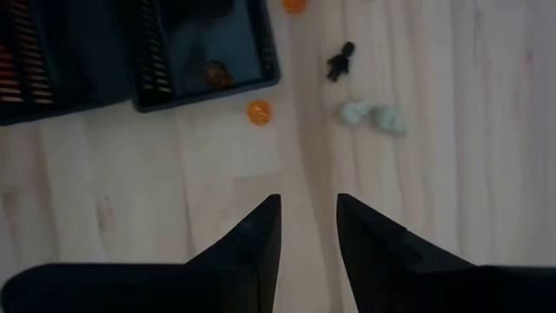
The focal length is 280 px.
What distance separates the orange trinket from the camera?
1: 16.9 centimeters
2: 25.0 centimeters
2
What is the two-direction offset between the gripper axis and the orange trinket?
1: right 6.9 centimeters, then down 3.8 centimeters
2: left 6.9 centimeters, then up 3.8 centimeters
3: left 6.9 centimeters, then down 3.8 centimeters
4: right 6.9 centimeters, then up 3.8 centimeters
2
